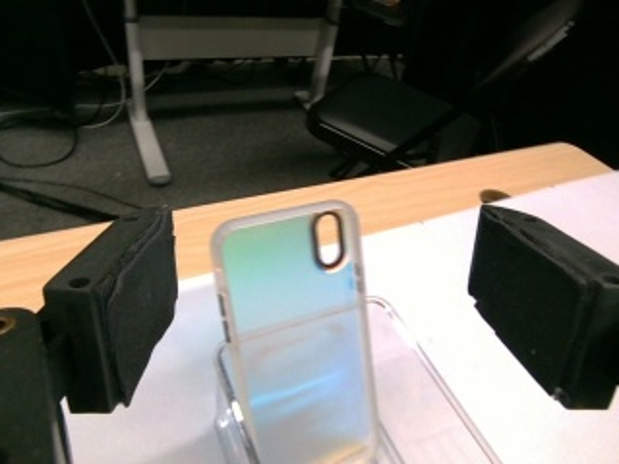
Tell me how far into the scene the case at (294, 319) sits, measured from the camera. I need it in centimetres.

20.9 centimetres

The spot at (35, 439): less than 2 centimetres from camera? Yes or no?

no

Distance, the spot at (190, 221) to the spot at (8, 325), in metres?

0.327 metres

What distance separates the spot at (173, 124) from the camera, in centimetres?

162.9 centimetres

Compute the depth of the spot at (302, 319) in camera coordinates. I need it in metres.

0.211 metres

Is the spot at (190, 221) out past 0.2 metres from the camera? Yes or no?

yes

